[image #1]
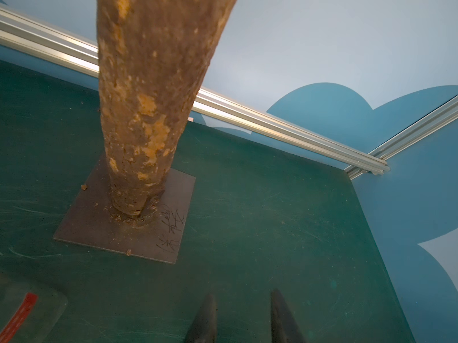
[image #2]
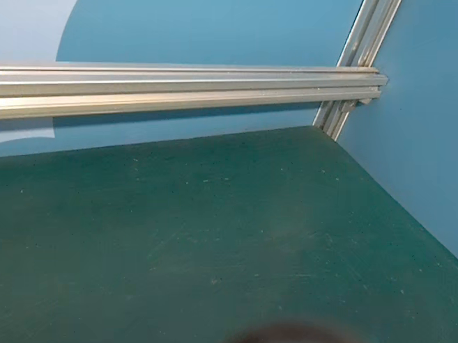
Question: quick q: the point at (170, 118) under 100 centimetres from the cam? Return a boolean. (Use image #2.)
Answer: True

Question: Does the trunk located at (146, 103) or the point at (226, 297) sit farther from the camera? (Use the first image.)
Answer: point at (226, 297)

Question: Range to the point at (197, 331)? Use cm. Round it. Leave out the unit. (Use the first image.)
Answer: 7

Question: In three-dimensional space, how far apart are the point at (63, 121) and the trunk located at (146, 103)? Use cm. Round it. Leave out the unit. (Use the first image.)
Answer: 27

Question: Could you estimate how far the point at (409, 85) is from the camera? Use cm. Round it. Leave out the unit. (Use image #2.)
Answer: 64

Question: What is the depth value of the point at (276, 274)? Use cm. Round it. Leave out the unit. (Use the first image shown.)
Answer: 32

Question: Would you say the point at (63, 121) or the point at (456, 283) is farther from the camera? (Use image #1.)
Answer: point at (456, 283)

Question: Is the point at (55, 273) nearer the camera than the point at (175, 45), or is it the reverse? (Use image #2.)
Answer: point at (55, 273)

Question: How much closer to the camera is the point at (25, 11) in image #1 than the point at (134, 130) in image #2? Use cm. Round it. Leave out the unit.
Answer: 25

